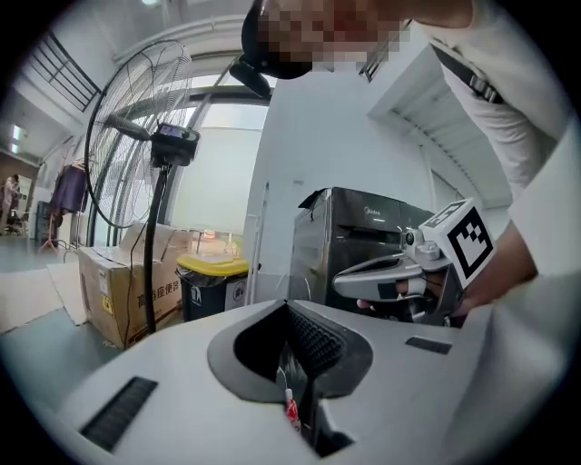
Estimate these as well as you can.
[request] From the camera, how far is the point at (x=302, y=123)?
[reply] 111.2 centimetres
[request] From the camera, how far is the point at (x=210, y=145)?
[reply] 129.4 centimetres
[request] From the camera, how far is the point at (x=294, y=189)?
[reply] 105.7 centimetres
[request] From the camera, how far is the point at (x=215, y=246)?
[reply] 118.7 centimetres
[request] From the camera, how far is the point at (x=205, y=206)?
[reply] 125.1 centimetres
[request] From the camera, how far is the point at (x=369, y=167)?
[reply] 119.1 centimetres
